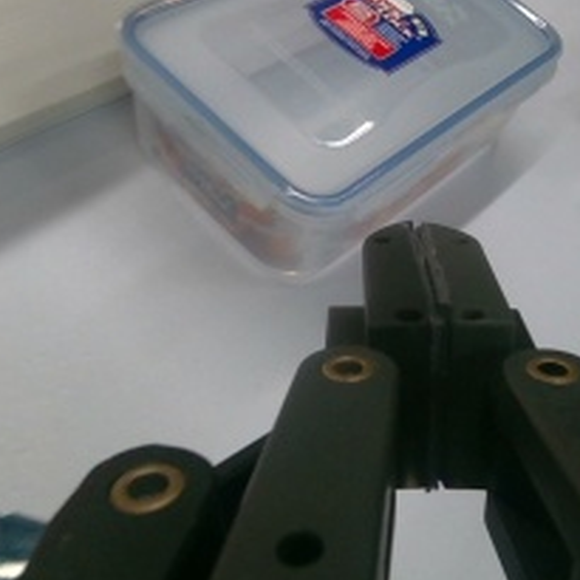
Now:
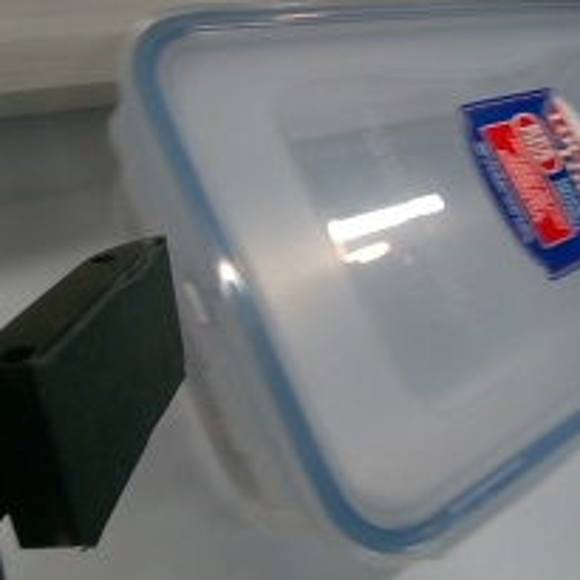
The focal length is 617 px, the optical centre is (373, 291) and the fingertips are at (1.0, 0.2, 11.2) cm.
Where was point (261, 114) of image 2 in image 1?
[196, 41]
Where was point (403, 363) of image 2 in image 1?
[311, 131]
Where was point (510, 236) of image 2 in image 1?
[356, 59]
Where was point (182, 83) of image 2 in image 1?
[152, 39]
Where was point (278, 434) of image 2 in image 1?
[255, 173]
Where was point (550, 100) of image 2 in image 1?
out of view
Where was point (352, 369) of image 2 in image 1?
[284, 139]
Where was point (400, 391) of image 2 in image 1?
[313, 143]
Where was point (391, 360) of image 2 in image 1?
[304, 132]
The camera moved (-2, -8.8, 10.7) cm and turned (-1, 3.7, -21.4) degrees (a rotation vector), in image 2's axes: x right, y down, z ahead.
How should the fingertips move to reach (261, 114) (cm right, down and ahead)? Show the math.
In image 1: (196, 41)
Lens distortion: small
Without the rotation = (196, 41) rotated by (1, -3.7, 21.4) degrees = (260, -32)
Shift in y = -32 - 114 = -146 px
Pixels from centre = -32 - 291 = -323 px
Depth = (focal length · move down - pixels from centre · move ahead) / shift = (617 · (-8.8) - (-323) · 10.7) / (-146) = (-5429.6 - (-3456.1)) / (-146) = -1973.5 / (-146) = 13.5 cm
Right of the camera = (x - centre x) · depth / focal length = (261 - 373) · 13.5 / 617 = -2.5 cm
Down from the camera = (y - centre y) · depth / focal length = (114 - 291) · 13.5 / 617 = -3.9 cm
Offset = (right, down, depth) - fingertips = (-2.5, -3.9, 13.5) - (1.0, 0.2, 11.2) = (-3.5, -4.1, 2.3) cm
Between the fingers? no
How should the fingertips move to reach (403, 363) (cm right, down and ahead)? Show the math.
In image 1: (311, 131)
Lens distortion: small
Without the rotation = (311, 131) rotated by (1, -3.7, 21.4) degrees = (337, 100)
Shift in y = 100 - 363 = -263 px
Pixels from centre = 100 - 291 = -191 px
Depth = (focal length · move down - pixels from centre · move ahead) / shift = (617 · (-8.8) - (-191) · 10.7) / (-263) = (-5429.6 - (-2043.7)) / (-263) = -3385.9 / (-263) = 12.9 cm
Right of the camera = (x - centre x) · depth / focal length = (403 - 373) · 12.9 / 617 = 0.6 cm
Down from the camera = (y - centre y) · depth / focal length = (363 - 291) · 12.9 / 617 = 1.5 cm
Offset = (right, down, depth) - fingertips = (0.6, 1.5, 12.9) - (1.0, 0.2, 11.2) = (-0.4, 1.3, 1.7) cm
Between the fingers? maybe
